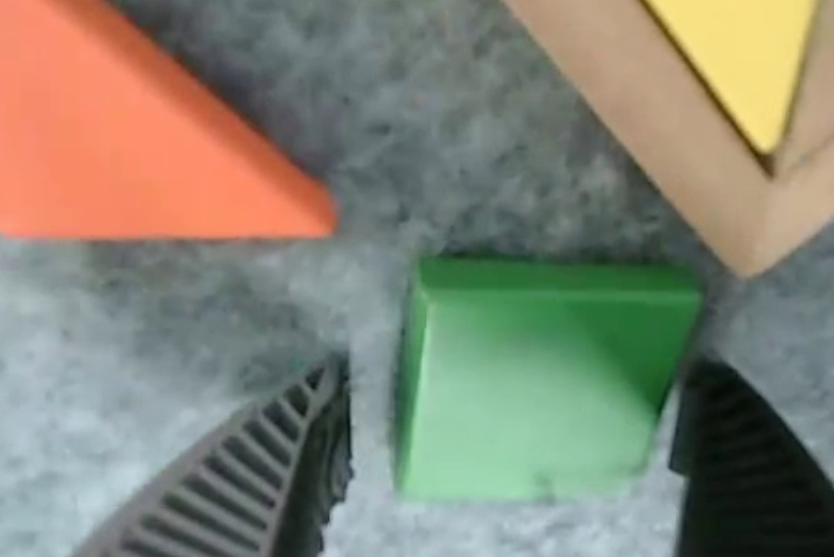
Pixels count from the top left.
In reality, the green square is 3.5cm wide.
